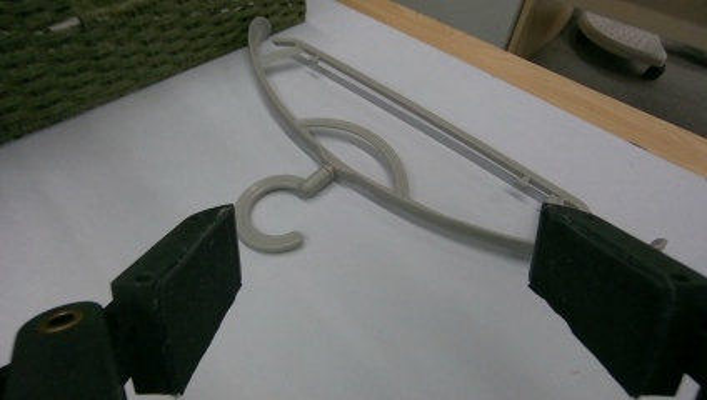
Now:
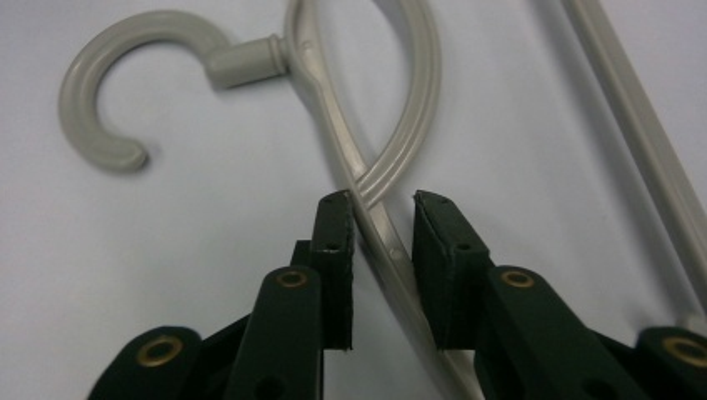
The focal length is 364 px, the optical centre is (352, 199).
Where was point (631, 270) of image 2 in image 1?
[492, 258]
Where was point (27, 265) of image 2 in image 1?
hidden
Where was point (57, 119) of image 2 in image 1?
hidden
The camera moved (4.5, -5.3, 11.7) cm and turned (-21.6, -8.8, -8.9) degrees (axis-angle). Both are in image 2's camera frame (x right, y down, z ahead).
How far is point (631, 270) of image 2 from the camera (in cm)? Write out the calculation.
Same point in image 1: (492, 258)
Lens distortion: small
Corrected for the turn = (492, 258) rotated by (21.6, 8.8, 8.9) degrees = (560, 146)
Parallax in y = 146 - 270 = -124 px
Pixels from centre = 146 - 199 = -53 px
Depth = (focal length * move down - pixels from centre * move ahead) / parallax = (364 * (-5.3) - (-53) * 11.7) / (-124) = (-1929.2 - (-620.1)) / (-124) = -1309.1 / (-124) = 10.6 cm
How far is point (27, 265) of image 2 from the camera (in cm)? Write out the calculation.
Same point in image 1: hidden, so can't triangulate
Depth by eye ~ 11.5 cm
